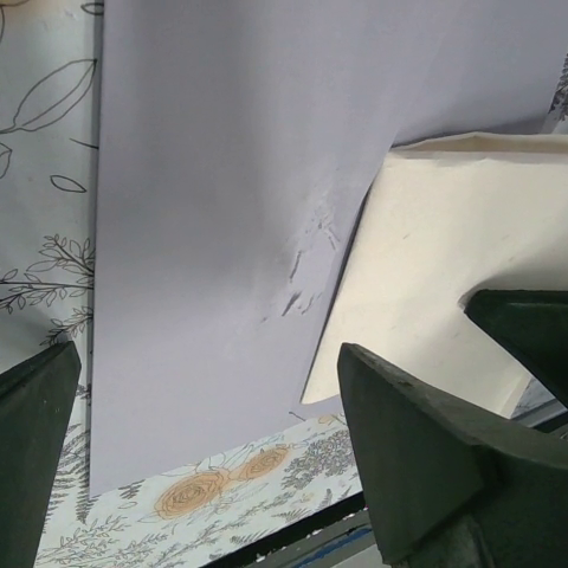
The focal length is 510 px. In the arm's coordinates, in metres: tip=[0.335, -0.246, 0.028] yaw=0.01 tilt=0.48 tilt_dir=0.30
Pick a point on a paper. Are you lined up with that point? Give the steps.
Paper: pixel (491, 207)
Spot straight below the gripper: (178, 314)
Gap right in the picture ≈ 0.109 m
Gap up in the picture ≈ 0.019 m
Picture right, in the arm's axes = (cos(yaw), sin(yaw)) = (cos(0.01), sin(0.01)) = (1.000, 0.010)
Picture up, in the arm's axes = (-sin(yaw), cos(yaw)) = (-0.010, 1.000)
Move = gap right × picture right + gap up × picture up = 0.109 × (1.000, 0.010) + 0.019 × (-0.010, 1.000) = (0.109, 0.020) m
New position = tip + move = (0.335, -0.246) + (0.109, 0.020) = (0.444, -0.226) m
Distance to move = √(0.109² + 0.020²) = 0.111 m
Lined up (within 0.02 m)? 0.111 ≥ 0.02, so no
